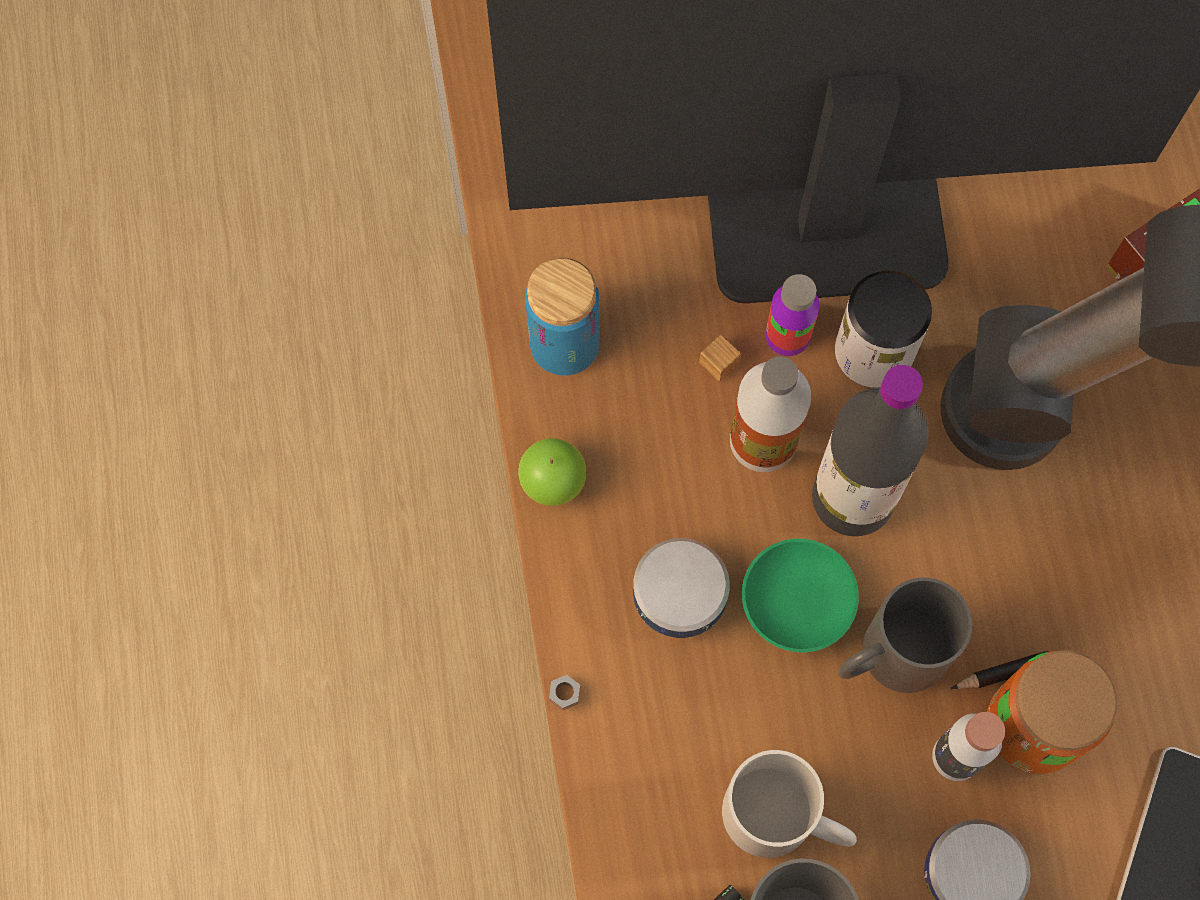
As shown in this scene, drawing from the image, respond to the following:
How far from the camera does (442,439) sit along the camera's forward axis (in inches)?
97.12

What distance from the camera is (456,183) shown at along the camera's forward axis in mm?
2411

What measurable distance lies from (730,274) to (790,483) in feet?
0.688

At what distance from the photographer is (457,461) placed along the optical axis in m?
2.457

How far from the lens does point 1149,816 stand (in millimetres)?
1632

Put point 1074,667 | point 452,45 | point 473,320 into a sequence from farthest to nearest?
point 473,320
point 452,45
point 1074,667

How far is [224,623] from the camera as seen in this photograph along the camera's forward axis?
2392mm

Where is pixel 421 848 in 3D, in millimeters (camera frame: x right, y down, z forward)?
(-217, 484, 2305)

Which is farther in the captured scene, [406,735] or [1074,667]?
[406,735]

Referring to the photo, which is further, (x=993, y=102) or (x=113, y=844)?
(x=113, y=844)

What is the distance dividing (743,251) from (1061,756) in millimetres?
556

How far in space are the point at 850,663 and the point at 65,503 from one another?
1.239m

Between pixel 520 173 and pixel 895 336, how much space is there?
1.179ft

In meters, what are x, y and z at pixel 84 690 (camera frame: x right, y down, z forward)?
(-0.643, 0.300, 2.366)

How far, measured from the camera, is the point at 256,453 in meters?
2.461

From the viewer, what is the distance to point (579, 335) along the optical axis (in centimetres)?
167.4

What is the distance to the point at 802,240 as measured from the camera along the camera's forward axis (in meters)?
1.793
